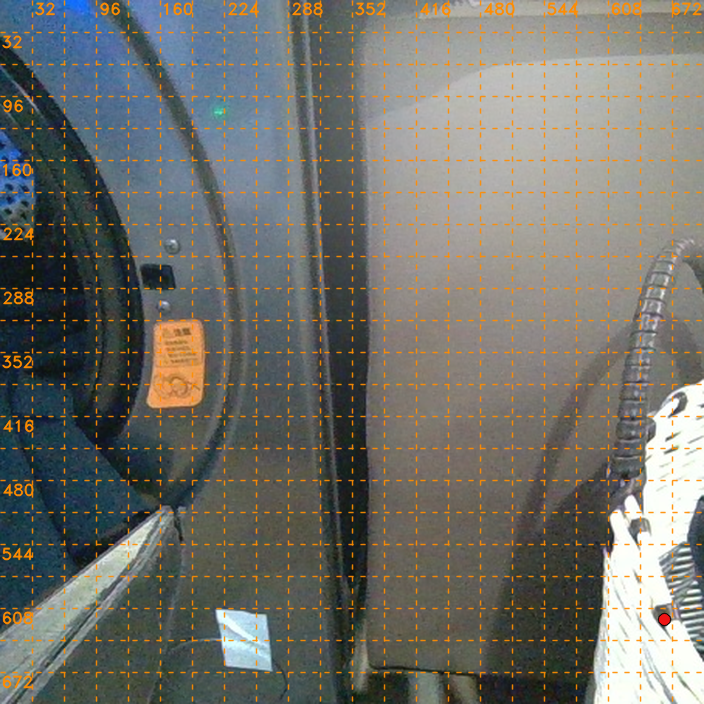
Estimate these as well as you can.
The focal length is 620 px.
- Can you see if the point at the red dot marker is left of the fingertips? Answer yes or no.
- No.
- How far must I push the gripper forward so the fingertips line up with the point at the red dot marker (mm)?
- The approach depth from the fingertips to the point at the red dot marker is about 51 millimeters.
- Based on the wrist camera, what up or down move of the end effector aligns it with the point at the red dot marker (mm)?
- From the hand camera's perspective, the point at the red dot marker is offset from the gripper centerline by 88 millimeters down.
